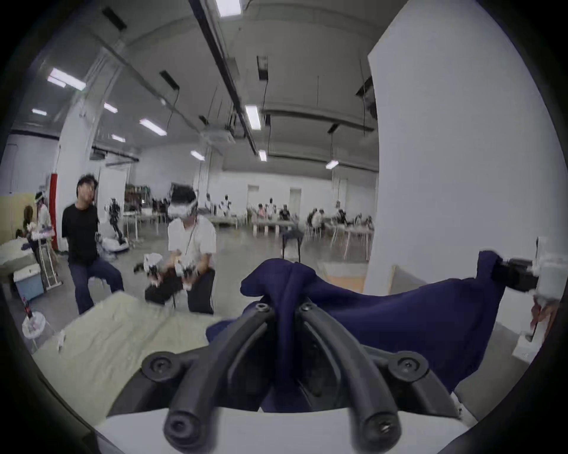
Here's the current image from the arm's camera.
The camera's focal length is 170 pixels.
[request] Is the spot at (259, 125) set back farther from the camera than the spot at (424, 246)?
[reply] yep
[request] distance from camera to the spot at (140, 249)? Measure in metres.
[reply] approximately 3.12 m
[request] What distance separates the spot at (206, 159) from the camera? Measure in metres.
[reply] approximately 7.82 m
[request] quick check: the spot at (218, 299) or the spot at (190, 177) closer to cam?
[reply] the spot at (218, 299)
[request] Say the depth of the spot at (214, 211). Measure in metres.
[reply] approximately 8.09 m
